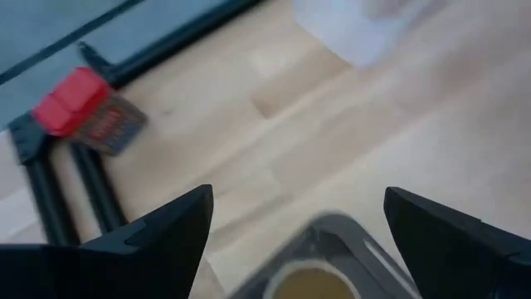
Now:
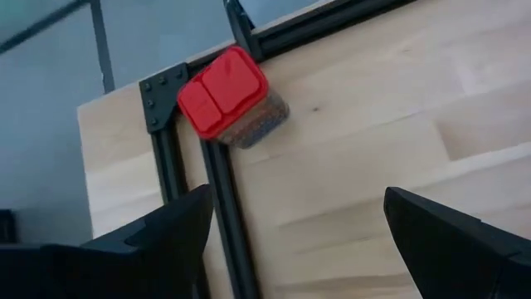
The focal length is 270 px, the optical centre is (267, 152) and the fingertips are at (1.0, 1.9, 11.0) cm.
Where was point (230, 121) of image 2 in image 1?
[80, 118]
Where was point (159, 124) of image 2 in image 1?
[30, 153]
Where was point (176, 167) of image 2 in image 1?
[53, 193]
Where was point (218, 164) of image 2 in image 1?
[93, 174]
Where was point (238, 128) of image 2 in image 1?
[96, 130]
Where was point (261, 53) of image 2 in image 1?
[114, 78]
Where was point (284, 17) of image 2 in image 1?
[130, 52]
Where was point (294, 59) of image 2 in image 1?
[145, 80]
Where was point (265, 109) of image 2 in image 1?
[117, 111]
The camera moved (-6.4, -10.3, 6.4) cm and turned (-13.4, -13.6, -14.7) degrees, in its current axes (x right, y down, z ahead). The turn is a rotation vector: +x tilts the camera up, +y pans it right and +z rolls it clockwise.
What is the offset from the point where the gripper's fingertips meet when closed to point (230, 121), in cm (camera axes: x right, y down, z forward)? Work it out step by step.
In image 1: (80, 118)
Lens distortion: small
With the camera's turn undone = (80, 118) rotated by (13.4, 13.6, 14.7) degrees = (174, 22)
Disparity in y = 22 - 121 = -99 px
Pixels from centre = 22 - 152 = -130 px
Depth = (focal length * move down - pixels from centre * move ahead) / disparity = (270 * (-10.3) - (-130) * 6.4) / (-99) = (-2781 - (-832)) / (-99) = -1949 / (-99) = 19.7 cm
Right of the camera = (x - centre x) * depth / focal length = (230 - 267) * 19.7 / 270 = -2.7 cm
Down from the camera = (y - centre y) * depth / focal length = (121 - 152) * 19.7 / 270 = -2.3 cm
From the fingertips = (right, down, depth) - fingertips = (-2.7, -2.3, 19.7) - (1.0, 1.9, 11.0) = (-3.7, -4.2, 8.7) cm
Between the fingers? no
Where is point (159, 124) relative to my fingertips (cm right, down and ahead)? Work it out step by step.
In image 1: (30, 153)
Lens distortion: small
With the camera's turn undone = (30, 153) rotated by (13.4, 13.6, 14.7) degrees = (131, 47)
Disparity in y = 47 - 124 = -77 px
Pixels from centre = 47 - 152 = -105 px
Depth = (focal length * move down - pixels from centre * move ahead) / disparity = (270 * (-10.3) - (-105) * 6.4) / (-77) = (-2781 - (-672)) / (-77) = -2109 / (-77) = 27.4 cm
Right of the camera: about -11.1 cm
Down from the camera: about -2.9 cm
From the fingertips = (right, down, depth) - fingertips = (-11.1, -2.9, 27.4) - (1.0, 1.9, 11.0) = (-12.1, -4.8, 16.4) cm
Between the fingers? no
